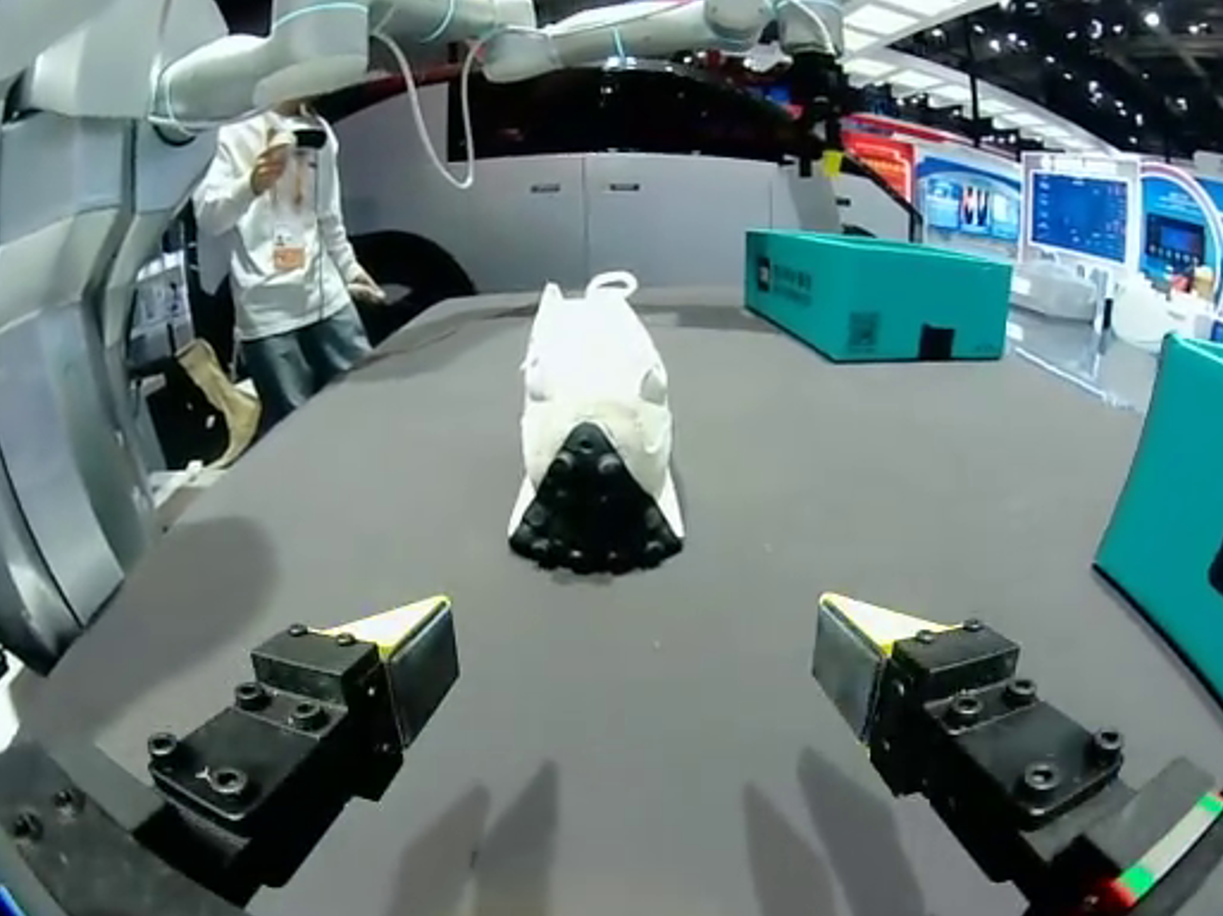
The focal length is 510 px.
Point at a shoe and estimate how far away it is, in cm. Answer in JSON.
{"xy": [594, 509], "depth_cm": 22.5}
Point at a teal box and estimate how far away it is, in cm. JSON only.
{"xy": [866, 299], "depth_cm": 53.3}
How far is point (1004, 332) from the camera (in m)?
0.571
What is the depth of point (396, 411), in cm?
45.2
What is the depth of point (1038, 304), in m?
4.256
